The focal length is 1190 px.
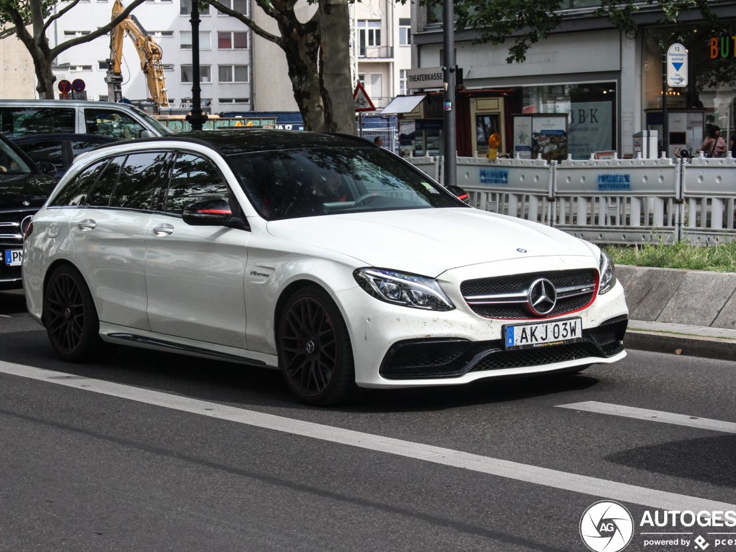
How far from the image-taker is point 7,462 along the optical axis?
18.3ft

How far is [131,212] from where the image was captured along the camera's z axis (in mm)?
7971

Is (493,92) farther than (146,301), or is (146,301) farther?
(493,92)

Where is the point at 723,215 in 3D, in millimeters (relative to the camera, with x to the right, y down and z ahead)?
(3380, -576, 11309)

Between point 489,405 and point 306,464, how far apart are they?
1551 mm

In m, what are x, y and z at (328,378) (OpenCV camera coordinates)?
(-0.22, 0.56, 6.49)

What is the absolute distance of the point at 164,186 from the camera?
7801 mm

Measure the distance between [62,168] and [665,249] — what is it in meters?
7.98

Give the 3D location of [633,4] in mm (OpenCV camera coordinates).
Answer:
(5272, -5378, 23597)

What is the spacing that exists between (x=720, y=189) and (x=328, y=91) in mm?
5467

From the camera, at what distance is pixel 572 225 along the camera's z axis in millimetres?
13053

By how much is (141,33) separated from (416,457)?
2071 inches

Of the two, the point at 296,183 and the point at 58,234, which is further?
the point at 58,234

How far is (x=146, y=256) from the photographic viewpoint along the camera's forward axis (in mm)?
7660

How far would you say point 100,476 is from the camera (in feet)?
17.3

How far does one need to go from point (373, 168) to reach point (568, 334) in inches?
74.6

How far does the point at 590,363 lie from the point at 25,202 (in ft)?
21.9

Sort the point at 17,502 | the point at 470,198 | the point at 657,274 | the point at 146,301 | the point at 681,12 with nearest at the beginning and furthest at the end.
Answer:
the point at 17,502 < the point at 146,301 < the point at 657,274 < the point at 470,198 < the point at 681,12

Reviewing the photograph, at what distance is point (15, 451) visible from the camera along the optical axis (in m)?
5.78

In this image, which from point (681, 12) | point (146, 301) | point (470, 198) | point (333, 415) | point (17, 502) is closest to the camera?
point (17, 502)

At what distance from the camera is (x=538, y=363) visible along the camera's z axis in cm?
653

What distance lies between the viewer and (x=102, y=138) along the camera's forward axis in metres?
15.5

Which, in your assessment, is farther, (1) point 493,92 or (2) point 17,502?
(1) point 493,92
